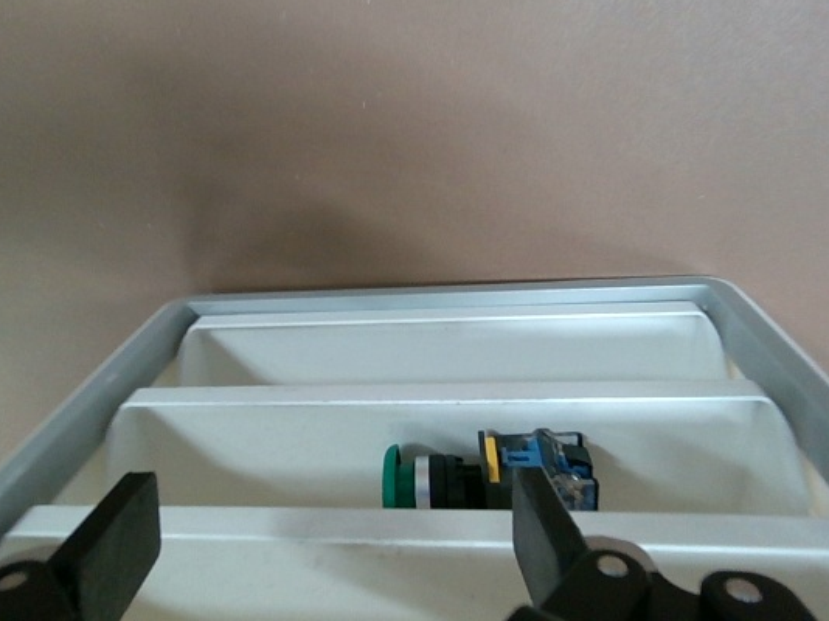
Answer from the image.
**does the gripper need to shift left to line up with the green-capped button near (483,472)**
No

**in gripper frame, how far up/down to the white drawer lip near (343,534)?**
Down 21 mm

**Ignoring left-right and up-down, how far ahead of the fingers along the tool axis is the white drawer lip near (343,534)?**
Approximately 10 mm

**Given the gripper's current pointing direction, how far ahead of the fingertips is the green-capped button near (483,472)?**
Approximately 51 mm

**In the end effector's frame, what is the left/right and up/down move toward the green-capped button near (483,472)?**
Right 49 mm; down 21 mm

